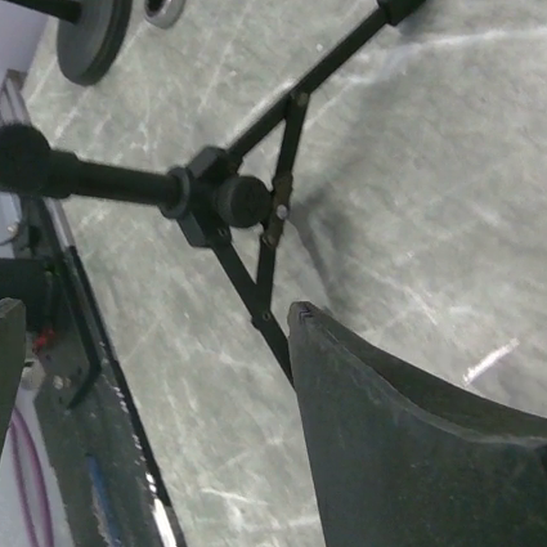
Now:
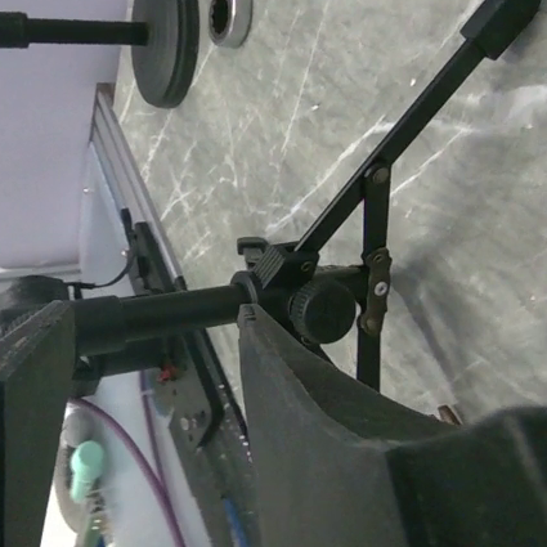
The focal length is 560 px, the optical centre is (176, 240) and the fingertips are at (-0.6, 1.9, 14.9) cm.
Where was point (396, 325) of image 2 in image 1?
[285, 247]
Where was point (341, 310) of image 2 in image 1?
[260, 201]
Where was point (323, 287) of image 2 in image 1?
[246, 179]
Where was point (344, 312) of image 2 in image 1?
[261, 202]
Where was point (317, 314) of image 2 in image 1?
[239, 202]
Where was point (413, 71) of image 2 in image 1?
[321, 38]
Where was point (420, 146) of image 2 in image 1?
[321, 93]
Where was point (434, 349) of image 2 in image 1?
[314, 259]
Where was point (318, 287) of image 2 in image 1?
[242, 179]
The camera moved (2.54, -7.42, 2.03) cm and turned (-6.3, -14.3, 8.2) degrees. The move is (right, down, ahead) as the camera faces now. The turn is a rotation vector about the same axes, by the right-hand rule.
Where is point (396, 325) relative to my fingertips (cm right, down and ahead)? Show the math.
In image 1: (285, 247)
Lens distortion: small
With the camera's turn undone = (285, 247) rotated by (6.3, 14.3, -8.2) degrees = (437, 155)
Parallax in y = 155 − 325 = -170 px
Pixels from centre = 155 − 240 = -85 px
Depth = (focal length × move down − pixels from centre × move ahead) ÷ parallax = (560 × (-7.42) − (-85) × 2.03) ÷ (-170) = (-4155.2 − (-172.55)) ÷ (-170) = -3982.65 ÷ (-170) = 23.4 cm
Right of the camera = (x − centre x) × depth ÷ focal length = (396 − 176) × 23.4 ÷ 560 = 9.2 cm
Down from the camera = (y − centre y) × depth ÷ focal length = (325 − 240) × 23.4 ÷ 560 = 3.6 cm
From the fingertips = (right, down, depth) − fingertips = (9.2, 3.6, 23.4) − (-0.6, 1.9, 14.9) = (9.8, 1.7, 8.5) cm
If I closed now, would that point be between the fingertips? no
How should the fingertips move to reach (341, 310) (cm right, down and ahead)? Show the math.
In image 1: (260, 201)
Lens distortion: small
With the camera's turn undone = (260, 201) rotated by (6.3, 14.3, -8.2) degrees = (402, 110)
Parallax in y = 110 − 310 = -200 px
Pixels from centre = 110 − 240 = -130 px
Depth = (focal length × move down − pixels from centre × move ahead) ÷ parallax = (560 × (-7.42) − (-130) × 2.03) ÷ (-200) = (-4155.2 − (-263.9)) ÷ (-200) = -3891.3 ÷ (-200) = 19.5 cm
Right of the camera = (x − centre x) × depth ÷ focal length = (341 − 176) × 19.5 ÷ 560 = 5.7 cm
Down from the camera = (y − centre y) × depth ÷ focal length = (310 − 240) × 19.5 ÷ 560 = 2.4 cm
From the fingertips = (right, down, depth) − fingertips = (5.7, 2.4, 19.5) − (-0.6, 1.9, 14.9) = (6.3, 0.5, 4.6) cm
If I closed now, would that point be between the fingertips? no
